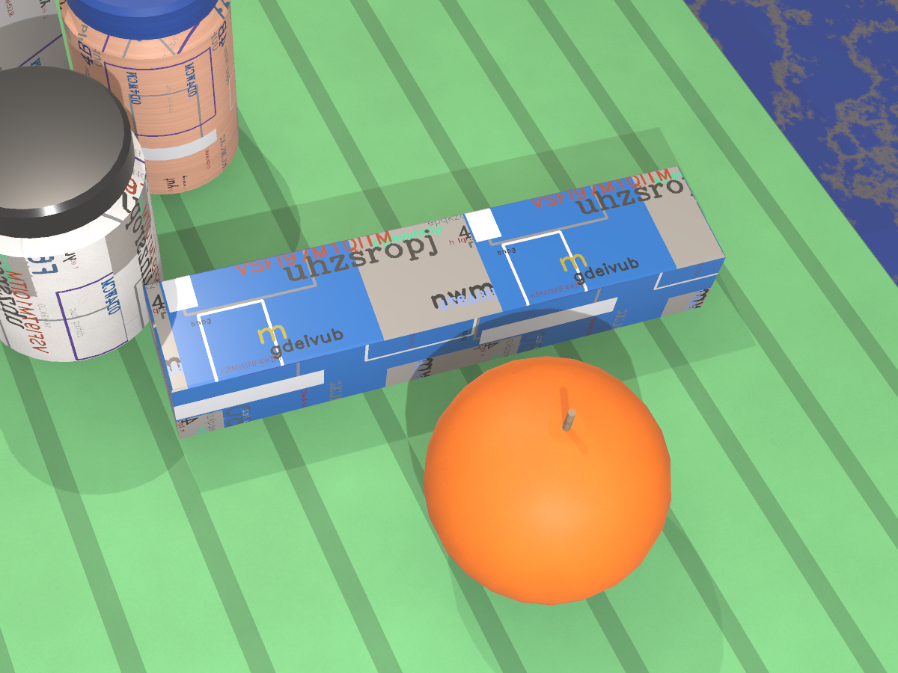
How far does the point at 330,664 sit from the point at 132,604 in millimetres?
70

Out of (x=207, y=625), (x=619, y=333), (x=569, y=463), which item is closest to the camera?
(x=569, y=463)

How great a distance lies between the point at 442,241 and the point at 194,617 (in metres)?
0.161

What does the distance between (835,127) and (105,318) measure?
1.296m

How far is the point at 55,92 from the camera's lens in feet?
1.423

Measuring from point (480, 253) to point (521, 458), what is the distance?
10.8 centimetres

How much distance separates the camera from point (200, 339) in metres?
0.456

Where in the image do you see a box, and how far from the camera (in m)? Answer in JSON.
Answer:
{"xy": [427, 298], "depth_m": 0.474}

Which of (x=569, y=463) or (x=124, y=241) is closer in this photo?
(x=569, y=463)

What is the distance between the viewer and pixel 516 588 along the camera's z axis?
1.370ft

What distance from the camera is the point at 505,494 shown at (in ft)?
1.321

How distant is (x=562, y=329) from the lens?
1.651ft

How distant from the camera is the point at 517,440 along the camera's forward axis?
1.333 ft

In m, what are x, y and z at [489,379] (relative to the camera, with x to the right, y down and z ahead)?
(0.013, 0.014, 0.428)

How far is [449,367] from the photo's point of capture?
0.499 m

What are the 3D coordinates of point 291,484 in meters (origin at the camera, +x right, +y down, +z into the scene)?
(-0.057, 0.053, 0.472)

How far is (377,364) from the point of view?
478 millimetres

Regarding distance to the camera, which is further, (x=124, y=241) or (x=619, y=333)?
(x=619, y=333)
